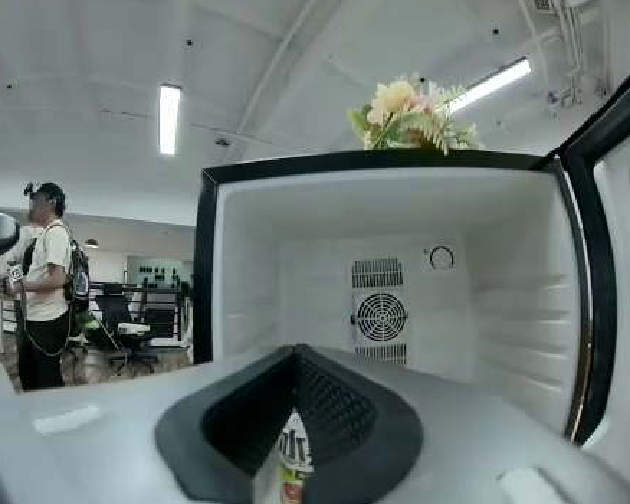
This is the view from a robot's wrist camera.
Query: hey which is further back, the spot at pixel x=311, y=117 or the spot at pixel x=225, y=327
Result: The spot at pixel x=311, y=117.
Query: hey which is further back, the spot at pixel x=174, y=313 or the spot at pixel x=263, y=117
Result: The spot at pixel x=174, y=313.
Query: hey which is further back, the spot at pixel x=475, y=182 or the spot at pixel x=210, y=141
Result: The spot at pixel x=210, y=141.
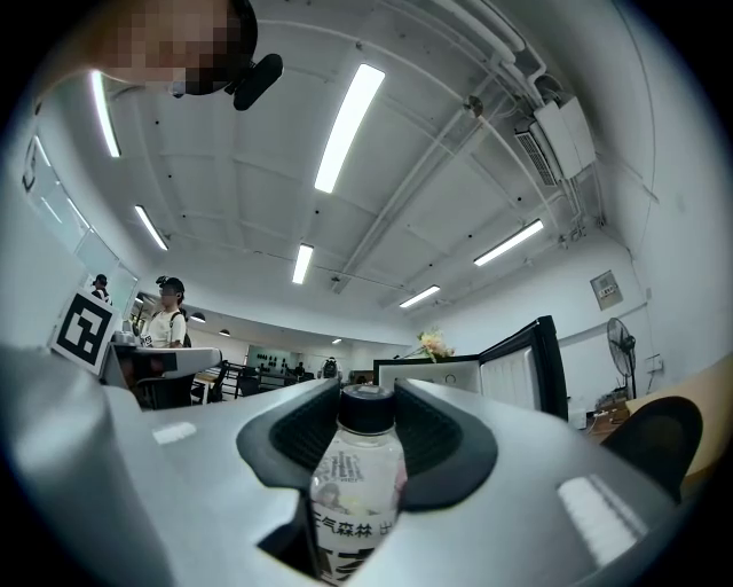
Query: hey which is further back, the fridge near x=481, y=373 or the spot at pixel x=433, y=366
Result: The spot at pixel x=433, y=366.
Query: hey which is further back, the spot at pixel x=351, y=205 or the spot at pixel x=458, y=351
Result: The spot at pixel x=458, y=351.
Query: hey which is further back, the spot at pixel x=418, y=364 or the spot at pixel x=305, y=201
Result: The spot at pixel x=305, y=201.
